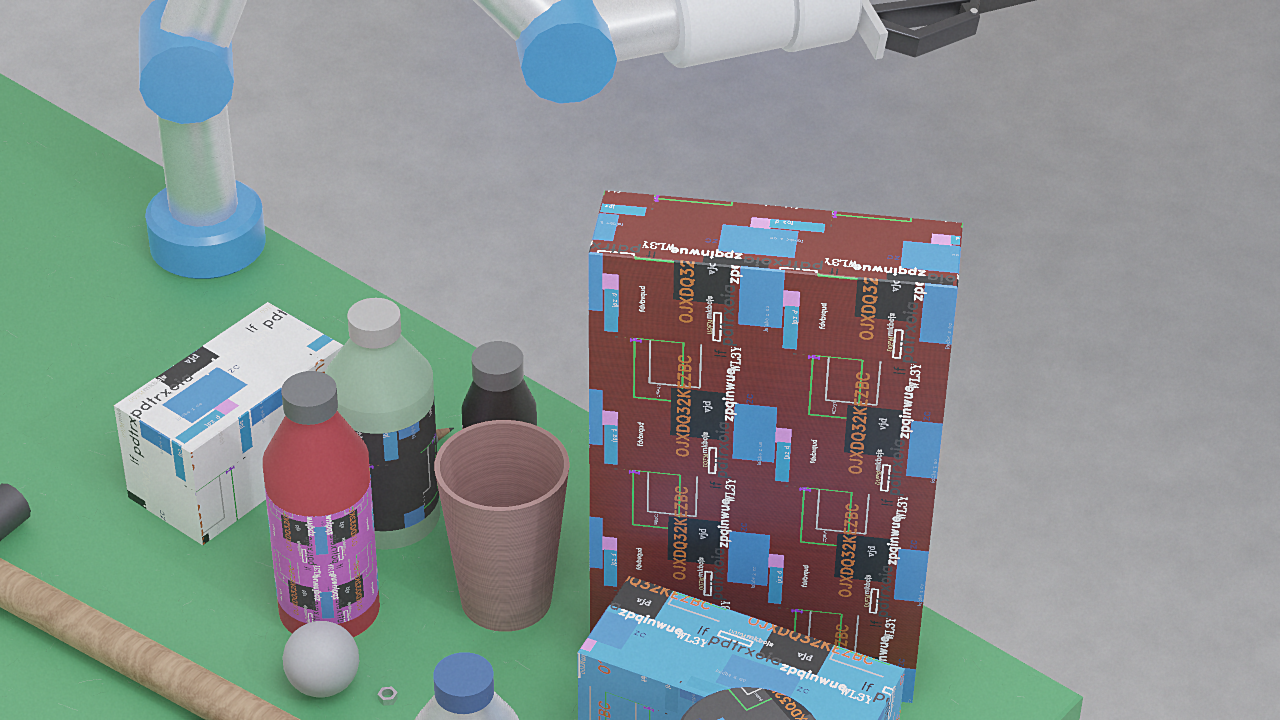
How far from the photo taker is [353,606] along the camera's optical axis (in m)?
1.529

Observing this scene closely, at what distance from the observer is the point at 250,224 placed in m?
1.790

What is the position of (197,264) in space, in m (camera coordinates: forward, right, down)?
(1.784, -0.296, -0.064)

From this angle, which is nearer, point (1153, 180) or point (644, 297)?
point (644, 297)

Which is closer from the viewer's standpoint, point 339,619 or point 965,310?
point 339,619

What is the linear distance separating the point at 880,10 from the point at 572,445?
13.35 inches

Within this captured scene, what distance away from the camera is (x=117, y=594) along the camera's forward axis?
1.569m

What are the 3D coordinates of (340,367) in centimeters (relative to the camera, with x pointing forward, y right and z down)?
(153.7, -17.2, 0.4)

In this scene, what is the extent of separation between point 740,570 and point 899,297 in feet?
0.698

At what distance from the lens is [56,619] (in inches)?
59.96

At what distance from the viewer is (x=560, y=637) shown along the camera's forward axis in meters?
1.545

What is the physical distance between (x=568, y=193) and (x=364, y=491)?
63.43 inches

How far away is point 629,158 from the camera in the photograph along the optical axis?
3.129 m

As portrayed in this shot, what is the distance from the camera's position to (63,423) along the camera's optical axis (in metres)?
1.684

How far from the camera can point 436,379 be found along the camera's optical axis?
172.0cm

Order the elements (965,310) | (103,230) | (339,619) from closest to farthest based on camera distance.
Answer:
1. (339,619)
2. (103,230)
3. (965,310)

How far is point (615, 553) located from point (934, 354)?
22.9cm

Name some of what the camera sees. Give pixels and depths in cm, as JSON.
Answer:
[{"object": "cup", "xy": [503, 539], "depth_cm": 148.9}, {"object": "box", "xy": [215, 421], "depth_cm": 157.2}]
